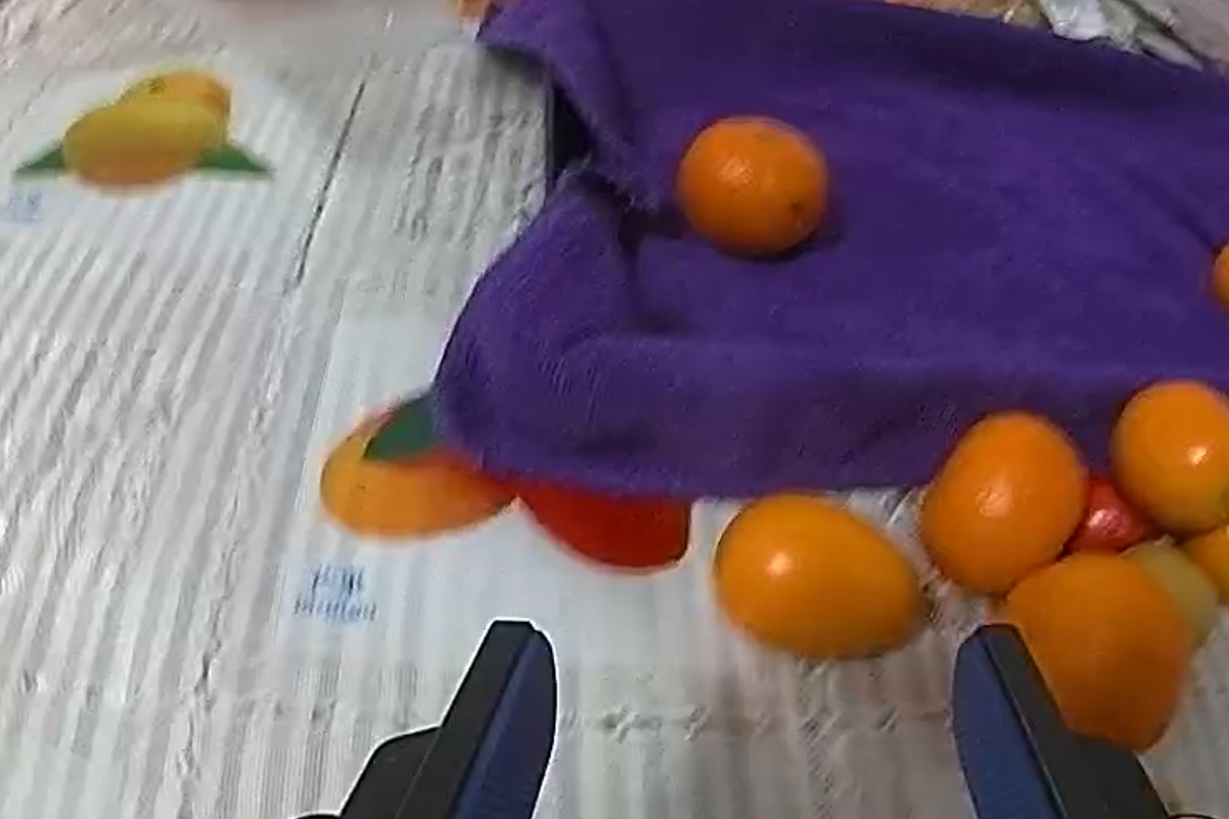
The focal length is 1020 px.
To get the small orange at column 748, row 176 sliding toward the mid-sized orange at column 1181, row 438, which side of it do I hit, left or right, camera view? left
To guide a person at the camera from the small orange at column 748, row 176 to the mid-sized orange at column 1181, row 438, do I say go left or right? right
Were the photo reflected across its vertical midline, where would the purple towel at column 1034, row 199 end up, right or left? left
